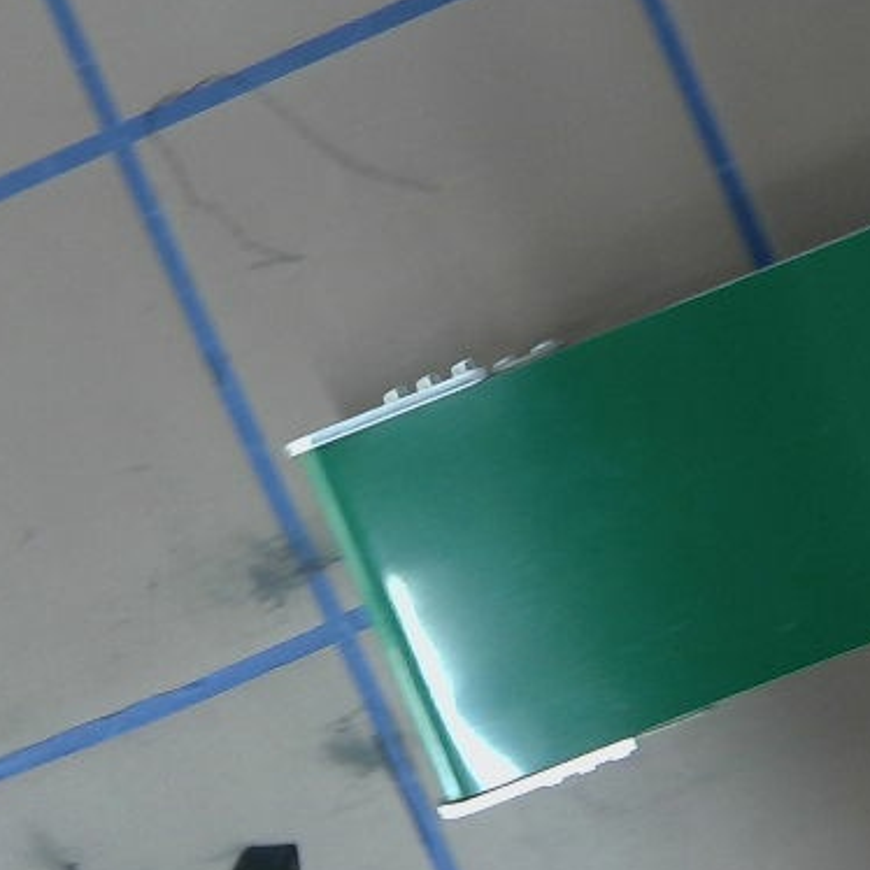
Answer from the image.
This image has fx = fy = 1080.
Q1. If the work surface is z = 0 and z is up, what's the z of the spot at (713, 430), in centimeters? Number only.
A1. 6.9

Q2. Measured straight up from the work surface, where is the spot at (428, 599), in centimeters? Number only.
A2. 6.9

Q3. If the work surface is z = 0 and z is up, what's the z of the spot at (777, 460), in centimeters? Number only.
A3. 6.9

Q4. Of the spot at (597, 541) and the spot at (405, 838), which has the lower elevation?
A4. spot at (405, 838)

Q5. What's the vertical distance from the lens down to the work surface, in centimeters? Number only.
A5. 48.4

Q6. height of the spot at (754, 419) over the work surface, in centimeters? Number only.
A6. 6.9

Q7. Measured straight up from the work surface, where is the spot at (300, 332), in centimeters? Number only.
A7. 0.0

